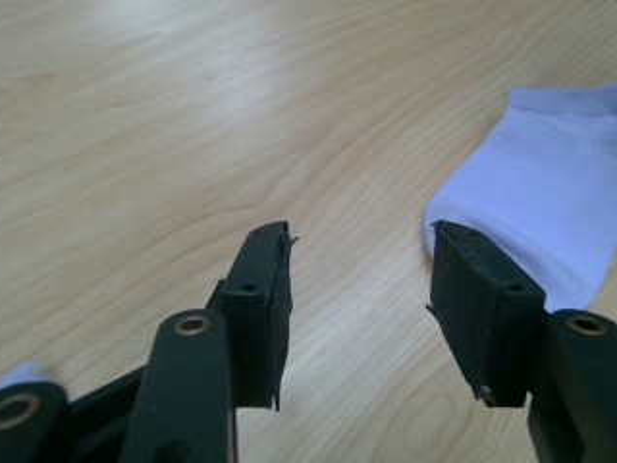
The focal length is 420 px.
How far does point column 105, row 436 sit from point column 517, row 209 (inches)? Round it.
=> About 8 in
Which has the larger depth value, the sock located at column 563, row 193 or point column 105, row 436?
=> The sock located at column 563, row 193
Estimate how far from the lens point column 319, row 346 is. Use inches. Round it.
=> About 7 in
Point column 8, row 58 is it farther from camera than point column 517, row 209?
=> Yes
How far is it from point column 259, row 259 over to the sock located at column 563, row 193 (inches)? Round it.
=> About 7 in
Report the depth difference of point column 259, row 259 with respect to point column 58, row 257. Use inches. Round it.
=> About -4 in
